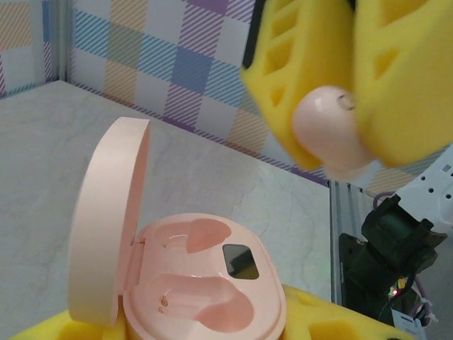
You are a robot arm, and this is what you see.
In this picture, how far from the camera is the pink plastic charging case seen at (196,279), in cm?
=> About 7.9 centimeters
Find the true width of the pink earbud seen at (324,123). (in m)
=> About 0.012 meters
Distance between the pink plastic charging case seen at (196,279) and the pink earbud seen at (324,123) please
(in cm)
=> About 4.7 centimeters
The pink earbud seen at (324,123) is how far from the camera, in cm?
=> About 6.7 centimeters
